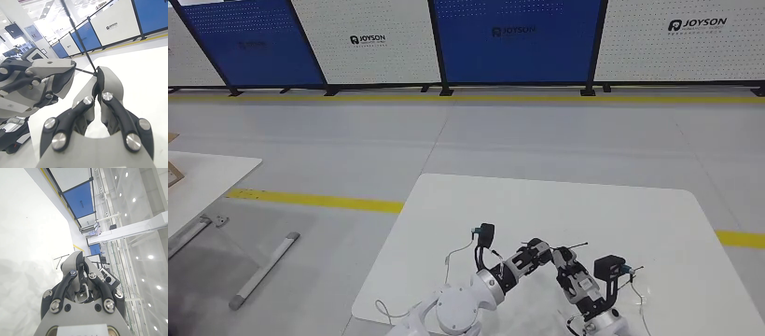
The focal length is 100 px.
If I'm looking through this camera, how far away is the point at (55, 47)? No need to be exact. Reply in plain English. It's about 456 centimeters away.
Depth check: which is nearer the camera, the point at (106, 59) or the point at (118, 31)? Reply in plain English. The point at (106, 59), it seems.
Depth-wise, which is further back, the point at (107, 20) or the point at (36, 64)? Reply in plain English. The point at (107, 20) is farther.
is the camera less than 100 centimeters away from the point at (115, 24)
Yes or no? No
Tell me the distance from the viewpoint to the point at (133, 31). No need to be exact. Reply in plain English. About 185 centimeters from the camera.
